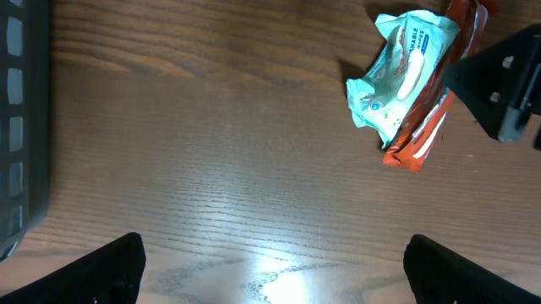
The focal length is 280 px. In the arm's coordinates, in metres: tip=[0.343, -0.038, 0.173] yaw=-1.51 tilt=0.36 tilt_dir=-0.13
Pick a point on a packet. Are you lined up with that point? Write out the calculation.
Packet: pixel (419, 33)
Where the gripper would land: (258, 167)
Gap right in the image ≈ 0.133 m
Gap up in the image ≈ 0.120 m
Image right, in the arm's axes = (cos(yaw), sin(yaw)) = (cos(-1.51), sin(-1.51)) = (0.061, -0.998)
Image up, in the arm's axes = (-sin(yaw), cos(yaw)) = (0.998, 0.061)
Move = gap right × image right + gap up × image up = 0.133 × (0.061, -0.998) + 0.120 × (0.998, 0.061) = (0.128, -0.125) m
Target = tip + move = (0.343, -0.038) + (0.128, -0.125) = (0.471, -0.163) m
Length of the move = √(0.128² + (-0.125)²) = 0.179 m
Lined up (within 0.02 m)? 0.179 ≥ 0.02, so no
